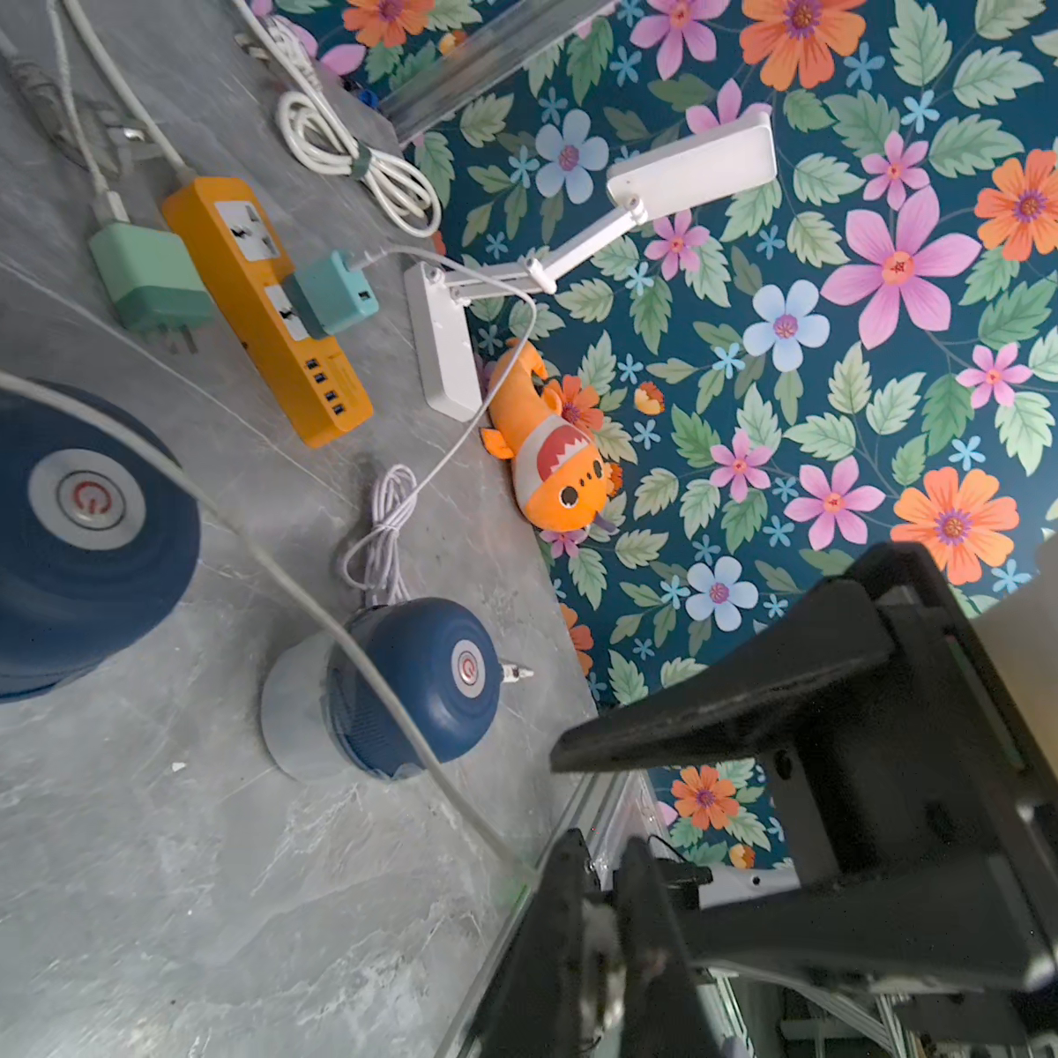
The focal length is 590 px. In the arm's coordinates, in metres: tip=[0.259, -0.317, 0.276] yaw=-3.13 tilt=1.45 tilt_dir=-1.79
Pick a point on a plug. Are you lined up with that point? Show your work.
Plug: at (149, 273)
Going straight down, the gripper lands at: (612, 867)
Error right in the image: about -0.101 m
Error up in the image: about 0.280 m
Image right, in the arm's axes = (cos(yaw), sin(yaw)) = (cos(-3.13), sin(-3.13)) = (-1.000, -0.012)
Image up, in the arm's axes = (-sin(yaw), cos(yaw)) = (0.012, -1.000)
Move = error right * image right + error up * image up = -0.101 * (-1.000, -0.012) + 0.280 * (0.012, -1.000) = (0.104, -0.279) m
Target = tip + move = (0.259, -0.317) + (0.104, -0.279) = (0.363, -0.596) m
Length of the move = sqrt(0.104^2 + (-0.279)^2) = 0.298 m
Lined up (within 0.02 m)? 0.298 >= 0.02, so no
